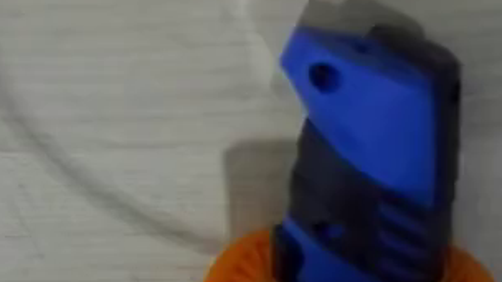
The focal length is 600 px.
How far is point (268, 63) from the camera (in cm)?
16.8
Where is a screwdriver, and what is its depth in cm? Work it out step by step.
Pixel: (369, 169)
Opposite edges: (290, 210), (452, 215)
Size in the image = √((452 - 290)² + (215 - 210)²) = 162 px
True size ≈ 4.6 cm
Depth = focal length · true size / size in the image = 600 · 4.6 / 162 = 17.0 cm
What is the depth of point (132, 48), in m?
0.163
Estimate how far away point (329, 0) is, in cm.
15.9
